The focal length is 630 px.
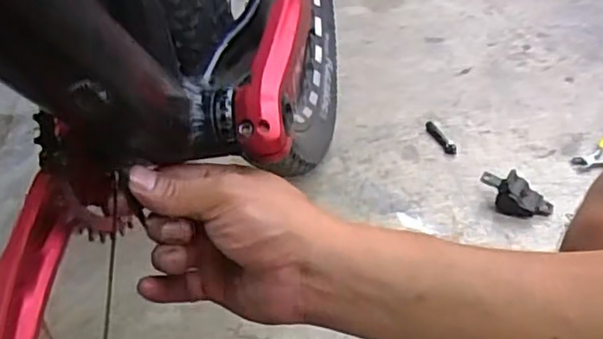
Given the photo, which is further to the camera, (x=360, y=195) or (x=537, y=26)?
(x=537, y=26)

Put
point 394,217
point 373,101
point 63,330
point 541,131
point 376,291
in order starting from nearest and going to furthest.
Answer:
point 376,291, point 63,330, point 394,217, point 541,131, point 373,101

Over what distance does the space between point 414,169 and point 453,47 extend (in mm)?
317

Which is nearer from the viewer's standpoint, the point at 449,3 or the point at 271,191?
the point at 271,191

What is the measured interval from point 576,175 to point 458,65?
298 mm

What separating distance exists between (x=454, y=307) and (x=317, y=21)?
27.87 inches

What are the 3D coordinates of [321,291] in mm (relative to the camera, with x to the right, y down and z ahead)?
(11, 66, 338)

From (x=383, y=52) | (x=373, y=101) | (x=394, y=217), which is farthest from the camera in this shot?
(x=383, y=52)

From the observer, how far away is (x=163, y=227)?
1.211 ft

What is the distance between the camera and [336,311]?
34.1 centimetres

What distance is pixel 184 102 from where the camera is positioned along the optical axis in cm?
37.3

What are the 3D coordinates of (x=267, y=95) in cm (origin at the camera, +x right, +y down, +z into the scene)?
(-2.0, -4.4, 37.2)

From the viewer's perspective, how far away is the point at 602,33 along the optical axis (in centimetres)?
102.7

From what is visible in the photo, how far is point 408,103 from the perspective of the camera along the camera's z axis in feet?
3.035

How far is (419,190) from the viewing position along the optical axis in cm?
77.8

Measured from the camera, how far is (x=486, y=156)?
32.00 inches

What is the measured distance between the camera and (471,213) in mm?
735

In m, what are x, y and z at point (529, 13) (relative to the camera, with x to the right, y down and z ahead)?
(0.407, -0.280, 1.108)

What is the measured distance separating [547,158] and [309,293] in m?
0.554

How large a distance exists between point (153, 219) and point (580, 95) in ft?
2.380

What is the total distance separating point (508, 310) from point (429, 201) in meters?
0.453

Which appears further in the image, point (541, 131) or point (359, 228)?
point (541, 131)

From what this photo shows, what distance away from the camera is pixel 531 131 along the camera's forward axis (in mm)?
844
